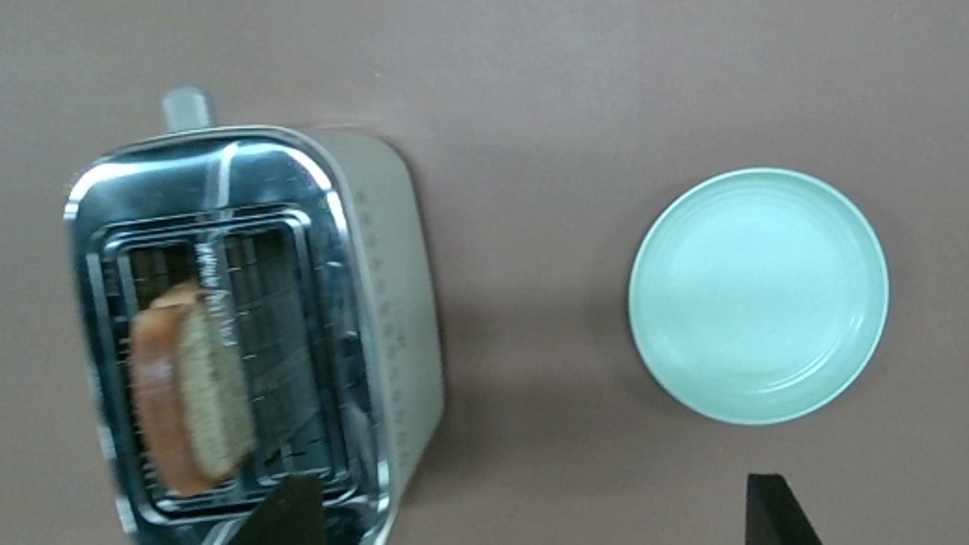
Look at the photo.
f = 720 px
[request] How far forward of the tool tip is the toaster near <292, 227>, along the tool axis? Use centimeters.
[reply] 21.8 centimeters
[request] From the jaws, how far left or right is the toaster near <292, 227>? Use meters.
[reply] left 0.142 meters
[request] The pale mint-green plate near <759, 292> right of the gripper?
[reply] yes
